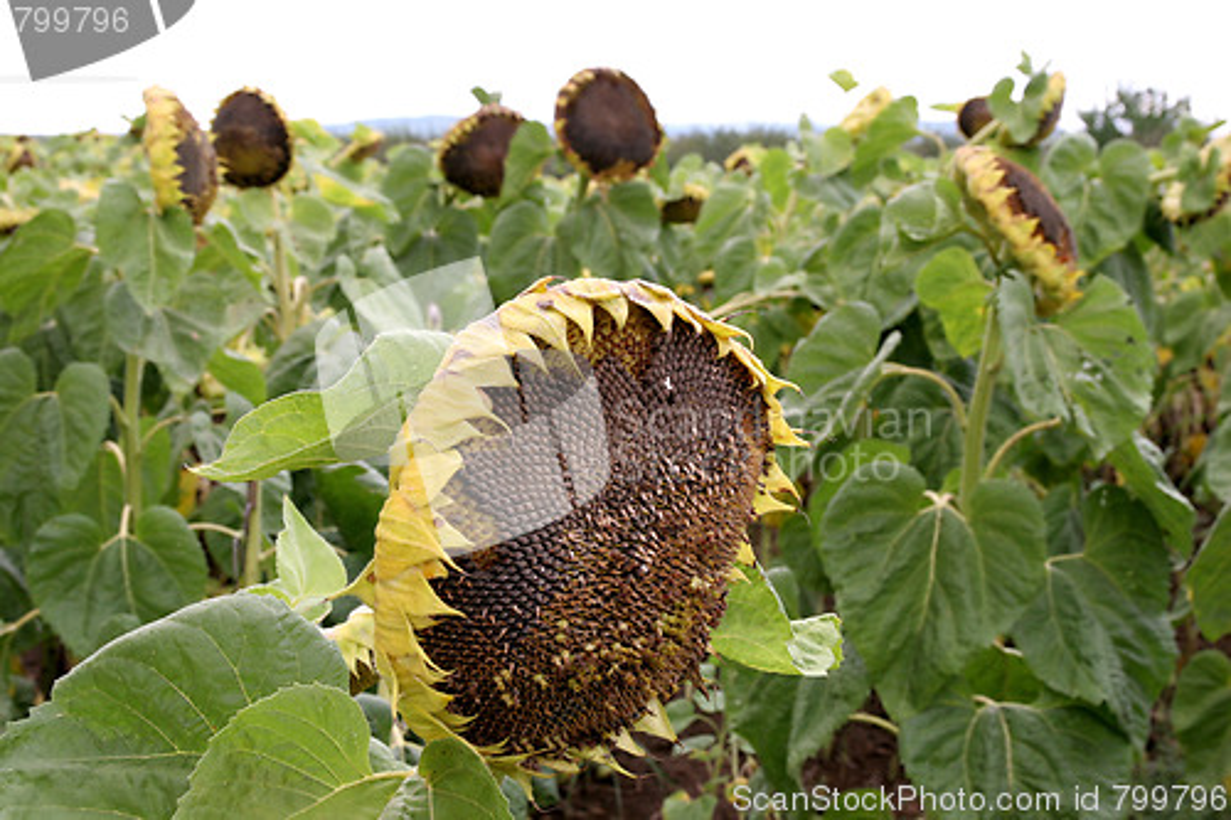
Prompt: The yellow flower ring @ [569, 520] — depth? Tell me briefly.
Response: 0.80 m.

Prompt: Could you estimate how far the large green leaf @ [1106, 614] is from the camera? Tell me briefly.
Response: 1.54 m, roughly.

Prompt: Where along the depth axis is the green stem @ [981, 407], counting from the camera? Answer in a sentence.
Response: The green stem @ [981, 407] sits about 1.49 m away.

